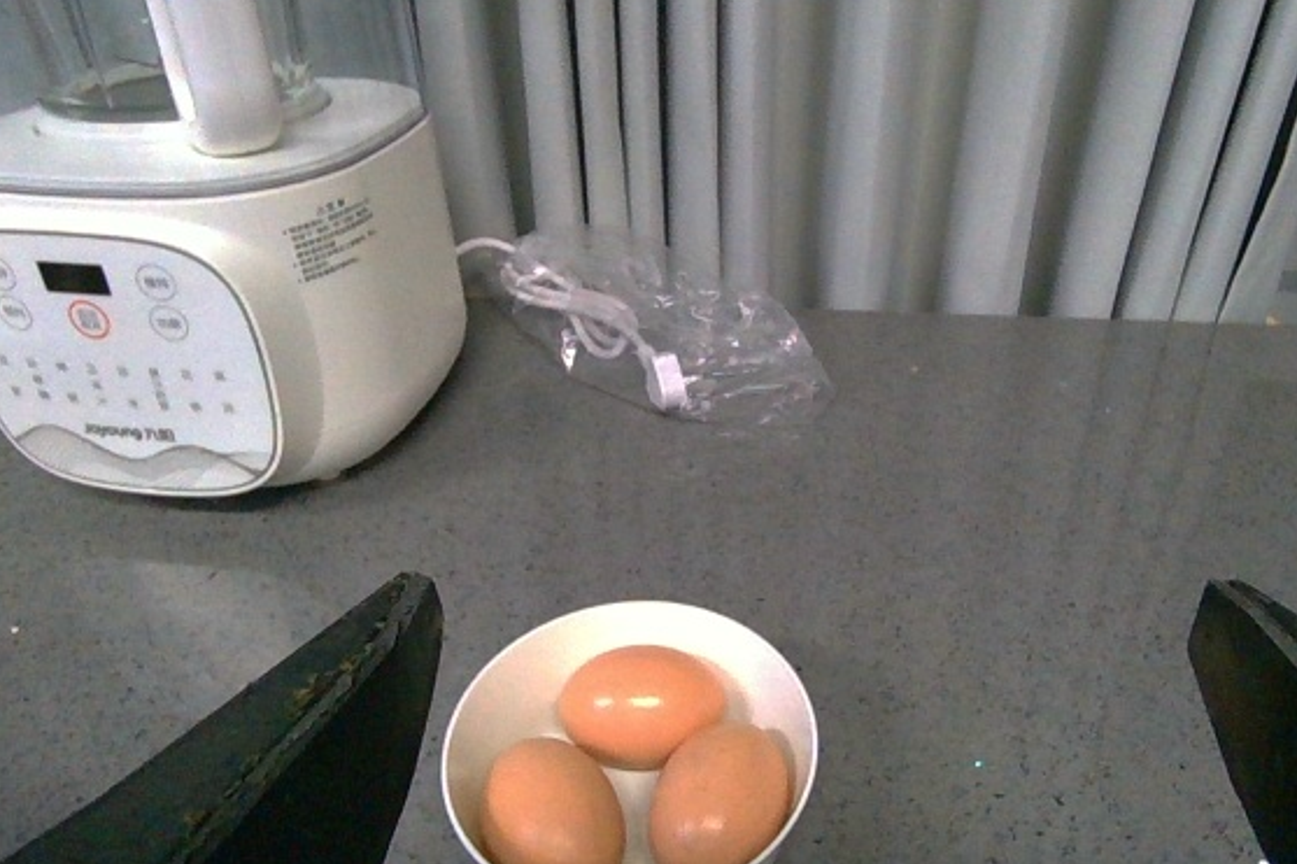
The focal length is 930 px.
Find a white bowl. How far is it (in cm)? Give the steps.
Location: (508, 699)
Edges: (443, 772), (813, 772)
Apparent size = 813 - 443 = 370 px
True size ≈ 11.6 cm
Depth = focal length × true size / apparent size = 930 × 11.6 / 370 = 29.2 cm
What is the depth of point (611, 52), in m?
0.60
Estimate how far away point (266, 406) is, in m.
0.41
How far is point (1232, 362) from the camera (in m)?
0.62
